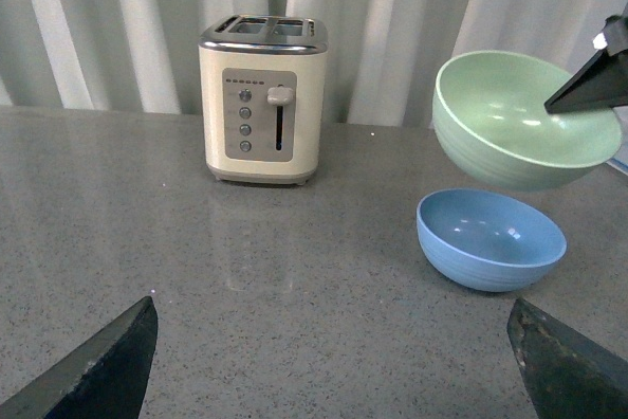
lateral gap to the blue bowl at <485, 239>: 0.203 m to the right
the green bowl at <495, 128> sideways correction: 0.180 m to the right
